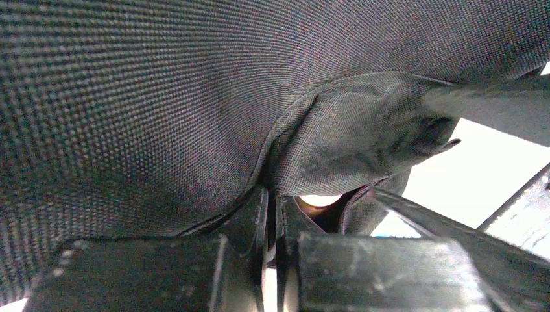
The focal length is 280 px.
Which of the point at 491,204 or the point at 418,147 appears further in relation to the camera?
the point at 491,204

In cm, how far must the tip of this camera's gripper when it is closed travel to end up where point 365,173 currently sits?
5.7

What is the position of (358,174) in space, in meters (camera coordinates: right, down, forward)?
(0.047, 0.010, 0.156)

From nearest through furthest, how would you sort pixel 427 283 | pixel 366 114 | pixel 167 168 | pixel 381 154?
pixel 427 283, pixel 167 168, pixel 366 114, pixel 381 154

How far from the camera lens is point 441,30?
0.127 meters

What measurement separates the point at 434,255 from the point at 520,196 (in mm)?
452

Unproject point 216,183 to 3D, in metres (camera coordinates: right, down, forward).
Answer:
(-0.022, 0.010, 0.105)

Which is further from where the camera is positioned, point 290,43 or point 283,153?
point 283,153

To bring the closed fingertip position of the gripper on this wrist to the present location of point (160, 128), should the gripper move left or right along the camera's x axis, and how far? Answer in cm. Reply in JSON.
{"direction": "left", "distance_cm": 2.9}

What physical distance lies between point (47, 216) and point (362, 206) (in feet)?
0.625

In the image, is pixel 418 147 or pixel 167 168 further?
pixel 418 147

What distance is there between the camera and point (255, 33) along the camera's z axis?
0.298 ft

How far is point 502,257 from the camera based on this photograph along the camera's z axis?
93 mm

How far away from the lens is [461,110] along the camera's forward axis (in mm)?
150

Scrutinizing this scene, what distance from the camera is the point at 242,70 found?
0.095m

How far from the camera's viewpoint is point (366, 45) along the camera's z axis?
125 millimetres

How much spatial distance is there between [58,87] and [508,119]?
0.579 feet

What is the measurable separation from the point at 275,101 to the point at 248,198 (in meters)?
0.042

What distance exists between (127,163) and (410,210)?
0.113 m

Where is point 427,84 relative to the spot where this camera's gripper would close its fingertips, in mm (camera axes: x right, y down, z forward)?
(87, -58, 4)

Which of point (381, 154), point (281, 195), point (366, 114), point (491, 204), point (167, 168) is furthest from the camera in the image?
point (491, 204)

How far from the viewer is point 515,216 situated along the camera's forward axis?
1.190ft

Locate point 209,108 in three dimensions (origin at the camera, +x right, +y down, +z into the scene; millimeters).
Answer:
(-21, -16, 90)

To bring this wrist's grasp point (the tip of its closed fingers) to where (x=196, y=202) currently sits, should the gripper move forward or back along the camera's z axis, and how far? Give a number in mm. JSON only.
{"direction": "back", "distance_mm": 49}

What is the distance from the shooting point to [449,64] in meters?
0.143

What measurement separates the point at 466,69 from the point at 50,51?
0.564 feet

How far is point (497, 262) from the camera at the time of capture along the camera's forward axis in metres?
0.093
